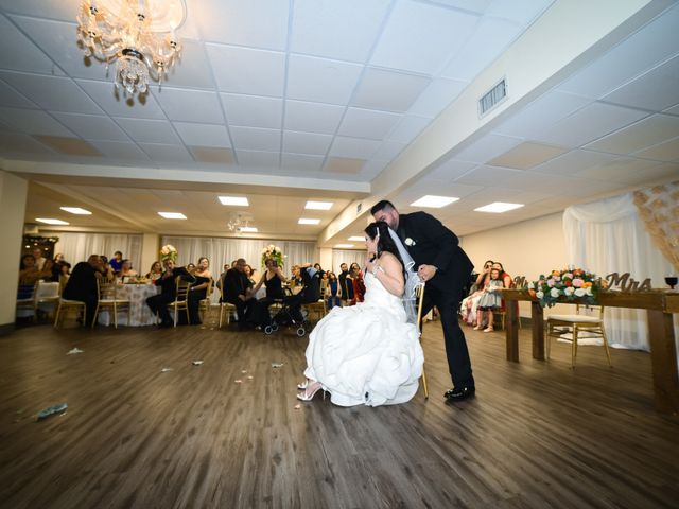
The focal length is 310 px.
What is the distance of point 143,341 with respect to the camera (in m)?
4.58

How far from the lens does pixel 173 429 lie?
187cm

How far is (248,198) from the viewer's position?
7.95 metres

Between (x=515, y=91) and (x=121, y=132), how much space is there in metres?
4.89

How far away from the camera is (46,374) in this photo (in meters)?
2.91

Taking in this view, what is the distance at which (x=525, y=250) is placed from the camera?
27.3 feet

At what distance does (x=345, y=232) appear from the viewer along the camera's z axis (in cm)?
981

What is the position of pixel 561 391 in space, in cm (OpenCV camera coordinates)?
(195, 121, 271)

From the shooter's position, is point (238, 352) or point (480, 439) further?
point (238, 352)

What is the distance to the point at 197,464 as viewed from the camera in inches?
59.3

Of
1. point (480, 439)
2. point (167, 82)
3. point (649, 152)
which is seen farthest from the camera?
point (649, 152)

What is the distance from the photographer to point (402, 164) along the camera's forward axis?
195 inches

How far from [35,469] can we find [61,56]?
3.43 m

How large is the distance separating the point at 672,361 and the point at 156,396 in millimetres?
3934

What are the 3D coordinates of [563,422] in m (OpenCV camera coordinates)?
(1.51, 1.13, 2.07)

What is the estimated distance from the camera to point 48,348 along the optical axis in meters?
4.07

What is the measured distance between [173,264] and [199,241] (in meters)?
6.93

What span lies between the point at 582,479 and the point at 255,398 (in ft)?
6.72

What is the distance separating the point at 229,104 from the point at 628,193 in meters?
6.68

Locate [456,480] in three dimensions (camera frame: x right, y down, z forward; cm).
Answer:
(54, 104, 142)

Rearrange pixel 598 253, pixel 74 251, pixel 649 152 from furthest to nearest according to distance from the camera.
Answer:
1. pixel 74 251
2. pixel 598 253
3. pixel 649 152

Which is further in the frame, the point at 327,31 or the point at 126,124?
the point at 126,124

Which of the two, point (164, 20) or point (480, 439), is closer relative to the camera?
point (480, 439)
